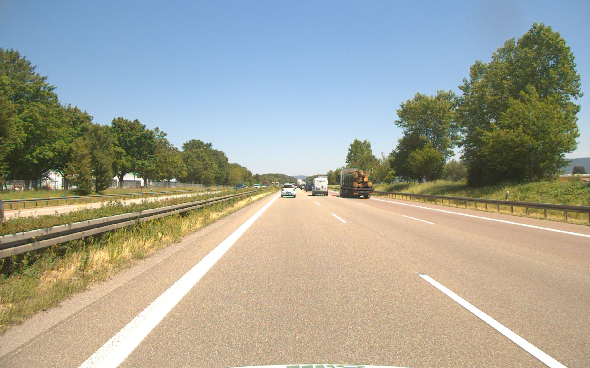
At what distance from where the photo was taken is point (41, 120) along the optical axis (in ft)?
220

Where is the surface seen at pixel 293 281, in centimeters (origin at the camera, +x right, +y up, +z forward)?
(-9, -152, 783)

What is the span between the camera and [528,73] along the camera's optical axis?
4870 centimetres

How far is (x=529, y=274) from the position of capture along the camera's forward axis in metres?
8.95

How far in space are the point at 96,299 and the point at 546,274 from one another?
24.5 ft

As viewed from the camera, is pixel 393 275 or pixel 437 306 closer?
pixel 437 306

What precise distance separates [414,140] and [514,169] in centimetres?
3365

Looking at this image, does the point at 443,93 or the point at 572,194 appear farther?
the point at 443,93

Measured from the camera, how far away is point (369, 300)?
6593mm

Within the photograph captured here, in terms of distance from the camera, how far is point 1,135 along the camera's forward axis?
44.7 meters

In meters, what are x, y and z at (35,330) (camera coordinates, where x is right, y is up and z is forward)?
(-2.86, -1.54, 5.36)

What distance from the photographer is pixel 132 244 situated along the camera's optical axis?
35.1ft

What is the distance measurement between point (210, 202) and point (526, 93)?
34.4 m

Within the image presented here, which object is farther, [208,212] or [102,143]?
[102,143]

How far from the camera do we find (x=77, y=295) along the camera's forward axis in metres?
6.91

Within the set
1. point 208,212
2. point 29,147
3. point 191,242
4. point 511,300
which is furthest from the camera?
point 29,147

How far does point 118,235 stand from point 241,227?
802 centimetres

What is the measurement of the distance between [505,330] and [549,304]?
5.20 ft

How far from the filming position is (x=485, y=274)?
8.72 metres

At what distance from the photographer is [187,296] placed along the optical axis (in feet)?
22.5

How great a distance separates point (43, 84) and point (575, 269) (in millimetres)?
77338

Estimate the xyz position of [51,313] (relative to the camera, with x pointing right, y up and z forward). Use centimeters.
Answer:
(-303, -154, 605)

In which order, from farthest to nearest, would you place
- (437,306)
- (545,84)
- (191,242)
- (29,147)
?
(29,147) → (545,84) → (191,242) → (437,306)
